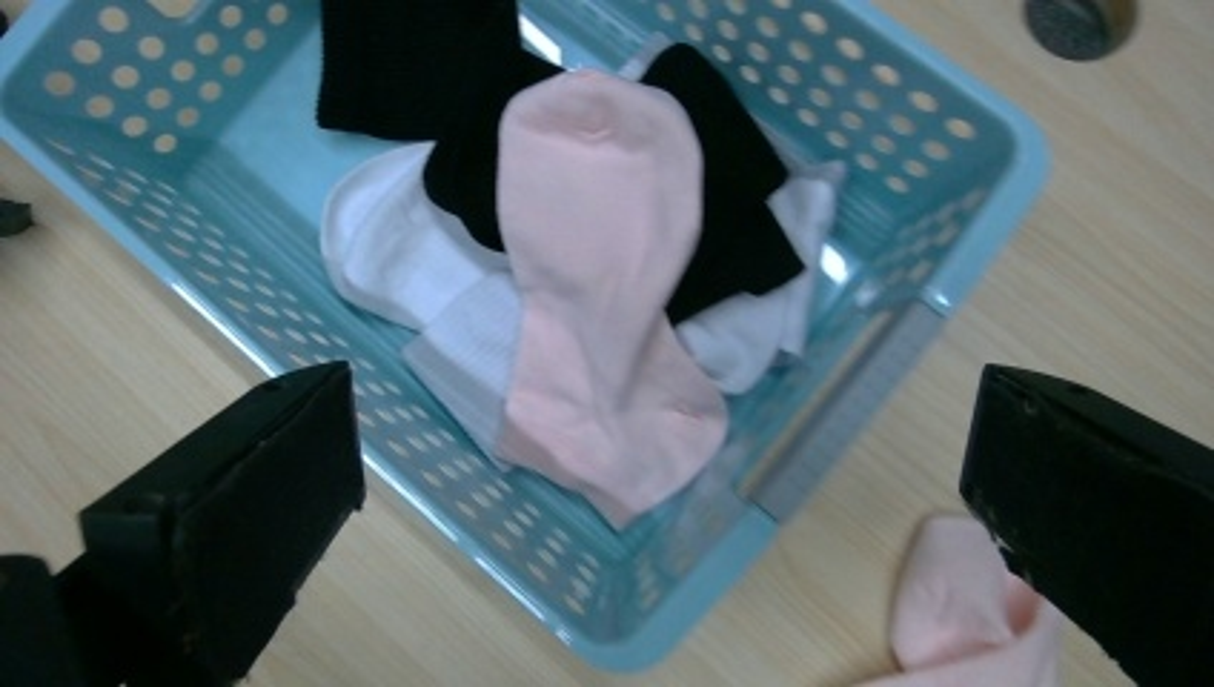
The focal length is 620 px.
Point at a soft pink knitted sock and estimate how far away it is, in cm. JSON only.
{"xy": [614, 425], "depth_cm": 24.9}
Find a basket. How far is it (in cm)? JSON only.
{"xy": [158, 95], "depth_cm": 25.4}
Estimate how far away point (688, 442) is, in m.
0.257
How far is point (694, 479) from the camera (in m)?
0.260
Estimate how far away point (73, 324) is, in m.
0.287
